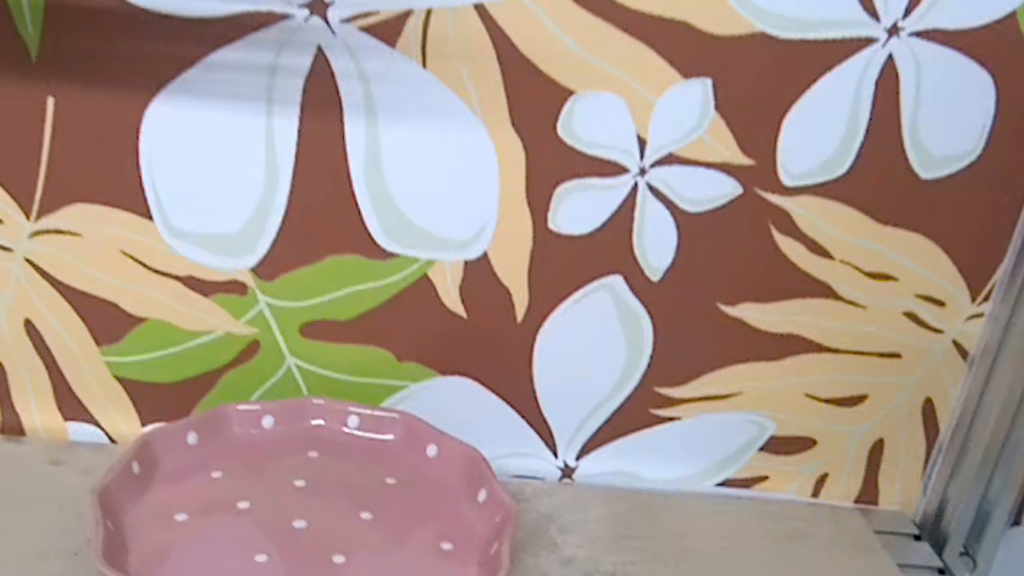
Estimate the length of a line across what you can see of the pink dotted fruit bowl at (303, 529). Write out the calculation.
Real size: about 19.0 cm
Edges: (97, 538), (512, 538)
Size in the image = 512 - 97 = 415 px
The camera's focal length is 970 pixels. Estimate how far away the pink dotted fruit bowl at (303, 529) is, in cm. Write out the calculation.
Distance from the camera = focal length * real size / size in the image = 970 * 19.0 / 415 = 44.4 cm
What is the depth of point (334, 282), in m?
0.525
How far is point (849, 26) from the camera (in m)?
0.461
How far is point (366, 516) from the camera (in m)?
0.478
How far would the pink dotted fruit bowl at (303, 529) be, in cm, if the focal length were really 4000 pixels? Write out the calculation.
Distance from the camera = focal length * real size / size in the image = 4000 * 19.0 / 415 = 183.1 cm
